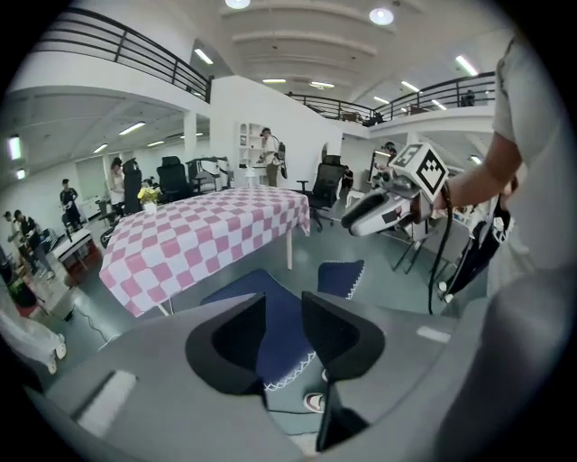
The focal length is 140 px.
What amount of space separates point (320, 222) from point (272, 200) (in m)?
1.45

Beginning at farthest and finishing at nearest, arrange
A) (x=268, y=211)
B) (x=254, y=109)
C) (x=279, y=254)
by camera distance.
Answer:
(x=254, y=109) > (x=279, y=254) > (x=268, y=211)

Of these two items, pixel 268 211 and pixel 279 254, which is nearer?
pixel 268 211

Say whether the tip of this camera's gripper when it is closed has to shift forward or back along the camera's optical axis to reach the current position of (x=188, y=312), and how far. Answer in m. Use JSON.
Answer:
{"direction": "back", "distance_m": 0.055}

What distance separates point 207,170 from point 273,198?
2680mm

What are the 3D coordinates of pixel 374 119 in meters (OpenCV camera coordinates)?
(3.570, -4.313, 3.892)

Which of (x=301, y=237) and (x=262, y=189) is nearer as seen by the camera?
(x=262, y=189)

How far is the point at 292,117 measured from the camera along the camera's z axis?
3.04m

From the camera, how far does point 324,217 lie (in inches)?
97.14

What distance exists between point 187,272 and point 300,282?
0.95m

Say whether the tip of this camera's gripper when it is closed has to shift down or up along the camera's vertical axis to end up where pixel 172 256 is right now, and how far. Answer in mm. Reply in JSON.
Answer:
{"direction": "down", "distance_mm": 51}

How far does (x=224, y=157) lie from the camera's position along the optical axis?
11.244 feet

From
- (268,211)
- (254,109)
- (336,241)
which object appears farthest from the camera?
(254,109)

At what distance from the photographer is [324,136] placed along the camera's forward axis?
3280 mm

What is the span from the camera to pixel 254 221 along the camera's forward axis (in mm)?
681

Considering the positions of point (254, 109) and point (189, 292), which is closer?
point (189, 292)

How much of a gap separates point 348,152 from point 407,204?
612.9 cm

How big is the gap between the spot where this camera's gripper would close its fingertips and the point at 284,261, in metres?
1.36

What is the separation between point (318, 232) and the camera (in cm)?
203.4

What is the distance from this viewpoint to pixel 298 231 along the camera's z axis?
79.97 inches

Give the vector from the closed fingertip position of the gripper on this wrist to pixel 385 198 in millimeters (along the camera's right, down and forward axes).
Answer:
(160, -103, 82)

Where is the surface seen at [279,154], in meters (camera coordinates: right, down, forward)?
(-0.104, -1.822, 3.099)

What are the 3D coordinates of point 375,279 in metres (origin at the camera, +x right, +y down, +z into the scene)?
(0.950, 0.529, 1.208)

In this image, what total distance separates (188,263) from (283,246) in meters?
1.25

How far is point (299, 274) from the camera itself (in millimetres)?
1267

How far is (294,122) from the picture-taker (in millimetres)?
3097

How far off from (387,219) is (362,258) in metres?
1.60
